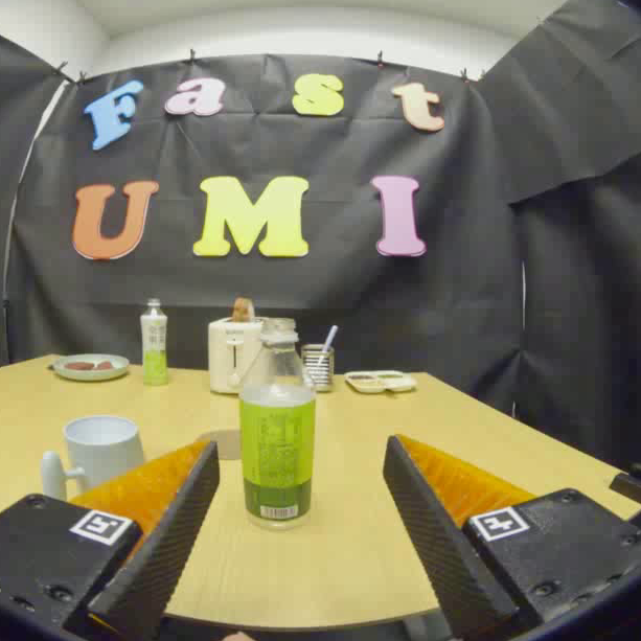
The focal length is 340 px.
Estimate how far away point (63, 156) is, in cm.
95.8
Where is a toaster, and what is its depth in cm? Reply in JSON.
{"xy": [235, 352], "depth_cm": 67.8}
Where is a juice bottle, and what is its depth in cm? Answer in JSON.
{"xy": [277, 430], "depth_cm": 23.6}
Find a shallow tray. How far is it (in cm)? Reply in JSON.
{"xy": [381, 382], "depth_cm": 74.0}
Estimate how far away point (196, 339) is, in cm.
98.5
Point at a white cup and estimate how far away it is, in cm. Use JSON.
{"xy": [100, 450], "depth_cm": 22.7}
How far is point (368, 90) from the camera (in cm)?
101.6
